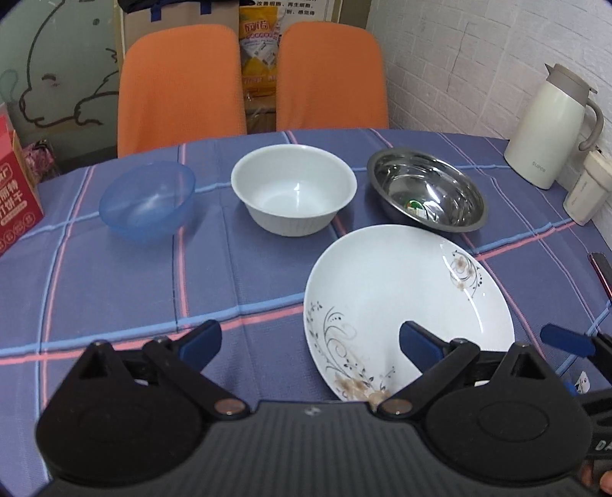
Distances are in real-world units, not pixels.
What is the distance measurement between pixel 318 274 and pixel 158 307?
0.434ft

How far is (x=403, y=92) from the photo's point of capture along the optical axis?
0.920 metres

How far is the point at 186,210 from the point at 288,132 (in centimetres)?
23.5

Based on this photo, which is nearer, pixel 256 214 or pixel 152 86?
pixel 256 214

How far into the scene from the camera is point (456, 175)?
1.030 feet

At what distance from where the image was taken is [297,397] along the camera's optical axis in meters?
0.177

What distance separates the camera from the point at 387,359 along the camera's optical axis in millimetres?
198

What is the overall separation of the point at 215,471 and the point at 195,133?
2.637 ft

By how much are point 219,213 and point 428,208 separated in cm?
23.9

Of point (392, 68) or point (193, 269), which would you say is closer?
point (193, 269)

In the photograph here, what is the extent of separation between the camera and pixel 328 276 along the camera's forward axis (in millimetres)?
218

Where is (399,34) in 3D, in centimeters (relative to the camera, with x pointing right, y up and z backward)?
(32.0, 84.2, -82.1)

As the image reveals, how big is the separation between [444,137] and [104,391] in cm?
59.4

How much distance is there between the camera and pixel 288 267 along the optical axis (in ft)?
0.811

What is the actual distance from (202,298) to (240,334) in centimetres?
4.5

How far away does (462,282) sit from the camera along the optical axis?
241 mm

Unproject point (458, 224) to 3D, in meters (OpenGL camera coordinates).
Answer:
(0.156, 0.032, -0.284)

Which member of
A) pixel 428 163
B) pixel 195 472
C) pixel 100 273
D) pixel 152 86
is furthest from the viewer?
pixel 152 86

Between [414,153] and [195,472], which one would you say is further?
[414,153]

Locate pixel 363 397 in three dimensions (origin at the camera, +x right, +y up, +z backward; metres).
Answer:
(0.031, -0.093, -0.168)

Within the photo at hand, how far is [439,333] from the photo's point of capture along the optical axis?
0.218 meters

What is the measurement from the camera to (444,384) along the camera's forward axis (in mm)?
69

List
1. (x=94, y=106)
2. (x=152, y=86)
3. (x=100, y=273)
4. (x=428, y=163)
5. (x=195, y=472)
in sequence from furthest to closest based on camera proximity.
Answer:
(x=94, y=106)
(x=152, y=86)
(x=428, y=163)
(x=100, y=273)
(x=195, y=472)
